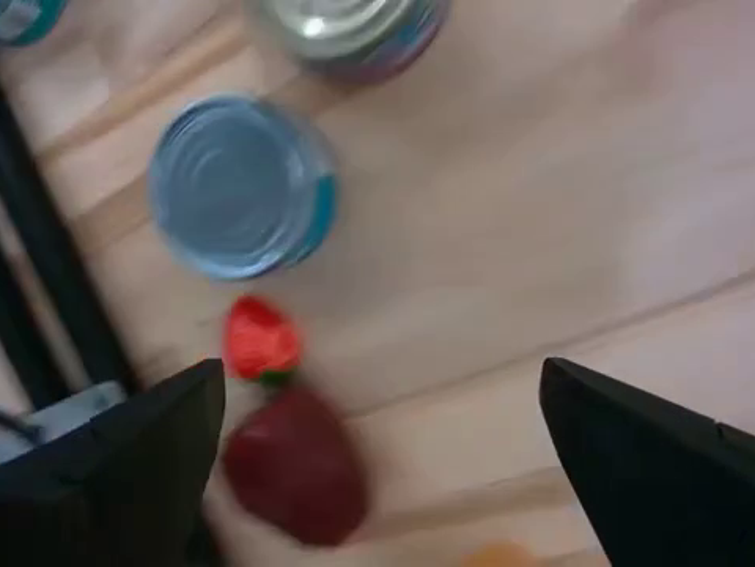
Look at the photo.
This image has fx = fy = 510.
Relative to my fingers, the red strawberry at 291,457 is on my left.
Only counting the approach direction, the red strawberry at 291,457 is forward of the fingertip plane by 0.099 meters.
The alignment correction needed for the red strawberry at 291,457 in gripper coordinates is 0.033 meters left and 0.099 meters down.
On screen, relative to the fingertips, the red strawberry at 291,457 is lower.
